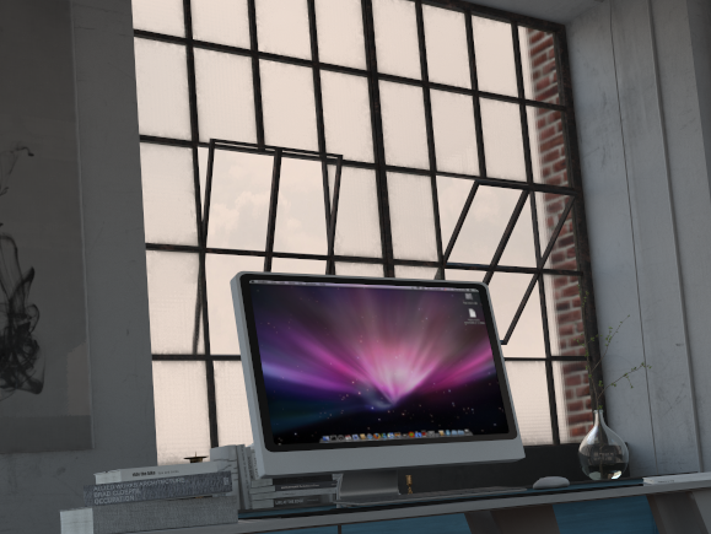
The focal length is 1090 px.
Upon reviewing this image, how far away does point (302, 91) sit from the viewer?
16.4 feet

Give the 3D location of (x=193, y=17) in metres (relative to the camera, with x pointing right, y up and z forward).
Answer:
(-0.69, 1.05, 4.80)

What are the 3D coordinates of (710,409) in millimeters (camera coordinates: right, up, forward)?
(1648, -658, 4941)

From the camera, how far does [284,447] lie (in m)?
2.37

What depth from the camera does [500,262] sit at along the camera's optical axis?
5.36 m

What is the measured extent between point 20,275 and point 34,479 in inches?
27.5

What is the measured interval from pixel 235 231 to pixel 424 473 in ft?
4.34

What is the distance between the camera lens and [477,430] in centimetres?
264

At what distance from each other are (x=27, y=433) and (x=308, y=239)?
159 centimetres

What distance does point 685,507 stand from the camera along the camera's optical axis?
2691 millimetres

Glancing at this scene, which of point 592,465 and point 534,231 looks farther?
point 534,231

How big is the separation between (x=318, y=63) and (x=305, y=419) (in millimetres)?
2935

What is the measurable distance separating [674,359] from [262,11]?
98.6 inches

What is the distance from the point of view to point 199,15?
15.8 ft

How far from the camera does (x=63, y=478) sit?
374 centimetres

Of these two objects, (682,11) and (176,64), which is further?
(682,11)

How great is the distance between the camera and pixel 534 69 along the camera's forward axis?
19.1 feet

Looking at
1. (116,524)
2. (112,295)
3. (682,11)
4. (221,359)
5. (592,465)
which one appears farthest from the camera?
(682,11)

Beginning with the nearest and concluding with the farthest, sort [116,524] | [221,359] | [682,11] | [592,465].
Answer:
[116,524] < [221,359] < [592,465] < [682,11]

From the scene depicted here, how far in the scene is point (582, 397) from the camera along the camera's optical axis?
18.0 ft

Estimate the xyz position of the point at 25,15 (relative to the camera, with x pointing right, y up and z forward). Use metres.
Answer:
(-1.17, 0.89, 4.04)

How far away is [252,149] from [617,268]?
6.67ft

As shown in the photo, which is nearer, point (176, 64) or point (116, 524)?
point (116, 524)
